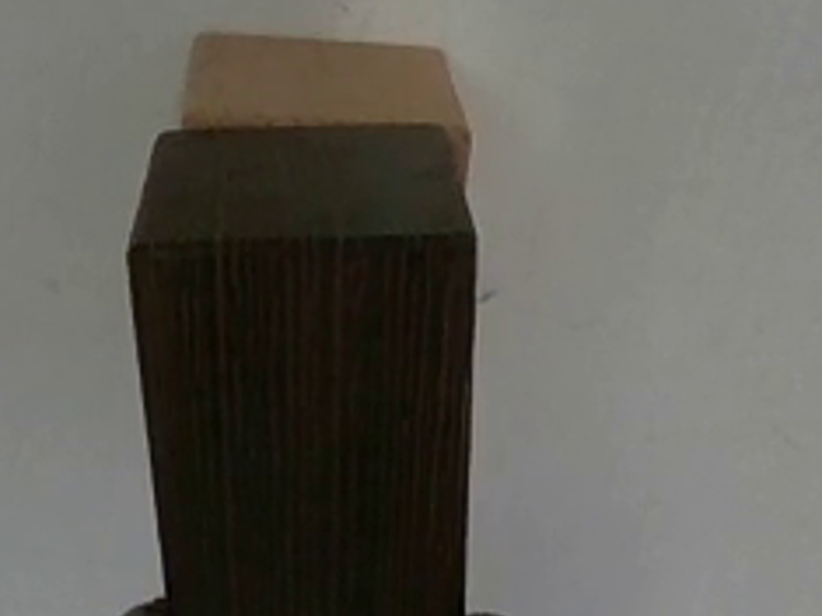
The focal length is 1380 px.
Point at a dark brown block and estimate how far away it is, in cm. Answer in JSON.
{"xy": [306, 442], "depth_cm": 12.7}
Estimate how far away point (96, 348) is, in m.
0.18
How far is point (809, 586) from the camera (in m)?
0.21
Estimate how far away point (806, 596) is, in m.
0.21
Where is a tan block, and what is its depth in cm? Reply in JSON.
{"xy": [323, 85], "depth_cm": 15.0}
